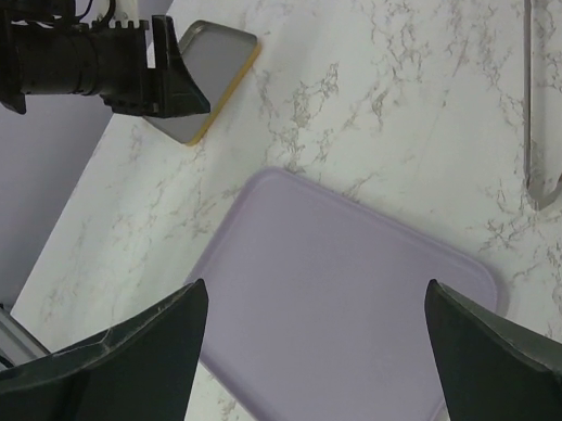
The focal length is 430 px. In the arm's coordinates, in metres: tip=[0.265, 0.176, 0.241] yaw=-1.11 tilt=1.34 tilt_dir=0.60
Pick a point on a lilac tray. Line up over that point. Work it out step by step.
Lilac tray: at (316, 339)
Spot straight below the gripper: (457, 367)
Offset right in the image ≈ -0.124 m
Offset up in the image ≈ 0.035 m
Image right, in the arm's axes = (cos(yaw), sin(yaw)) = (cos(-1.11), sin(-1.11)) = (0.445, -0.896)
Image up, in the arm's axes = (-sin(yaw), cos(yaw)) = (0.896, 0.445)
Move = offset right * image right + offset up * image up = -0.124 * (0.445, -0.896) + 0.035 * (0.896, 0.445) = (-0.024, 0.127) m
New position = tip + move = (0.265, 0.176) + (-0.024, 0.127) = (0.241, 0.303) m
Length of the move = sqrt((-0.024)^2 + 0.127^2) = 0.129 m
Lined up already (within 0.02 m)? 0.129 >= 0.02, so no
